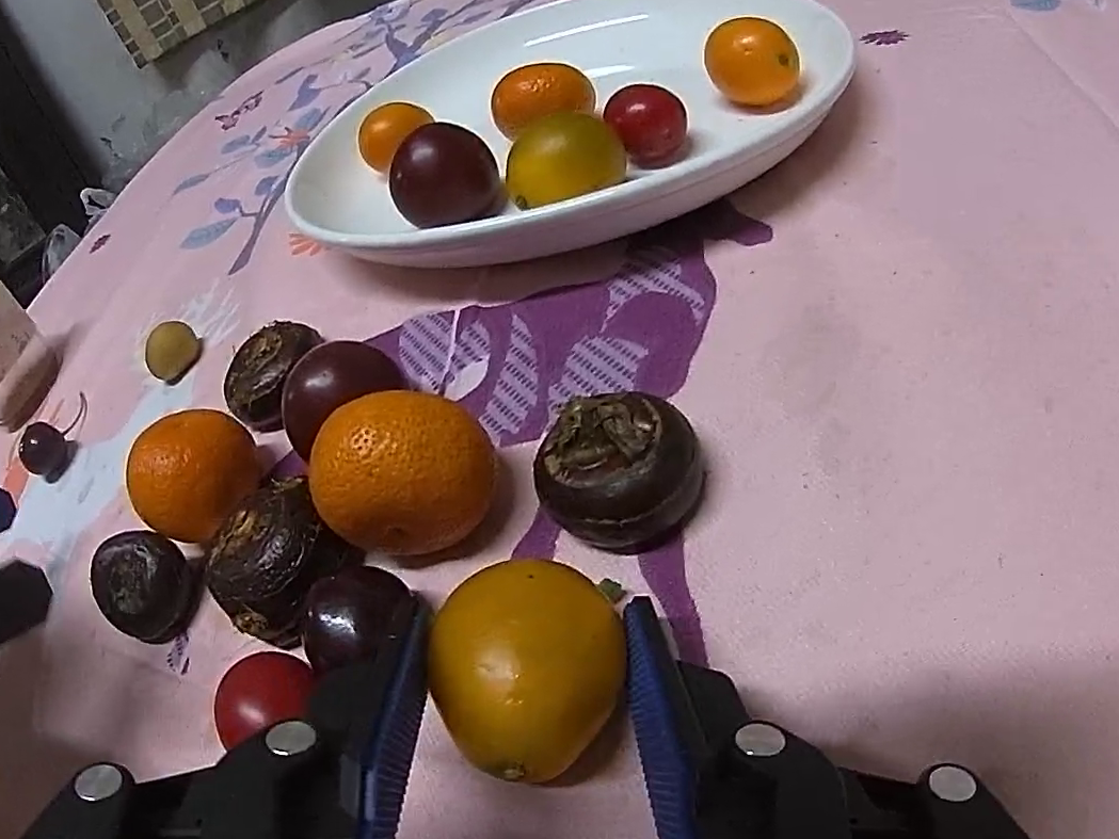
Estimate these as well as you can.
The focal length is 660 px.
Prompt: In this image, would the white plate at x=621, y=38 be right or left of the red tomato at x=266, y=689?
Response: right

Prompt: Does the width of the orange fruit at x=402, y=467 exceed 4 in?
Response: nope

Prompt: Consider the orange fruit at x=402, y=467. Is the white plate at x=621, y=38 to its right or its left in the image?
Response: right

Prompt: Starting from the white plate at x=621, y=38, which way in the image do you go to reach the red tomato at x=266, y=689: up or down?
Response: down

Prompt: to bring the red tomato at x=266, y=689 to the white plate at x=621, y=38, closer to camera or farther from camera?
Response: farther

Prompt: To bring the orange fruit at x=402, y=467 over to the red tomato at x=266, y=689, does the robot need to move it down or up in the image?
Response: down

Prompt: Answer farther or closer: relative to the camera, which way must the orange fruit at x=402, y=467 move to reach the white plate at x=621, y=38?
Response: farther

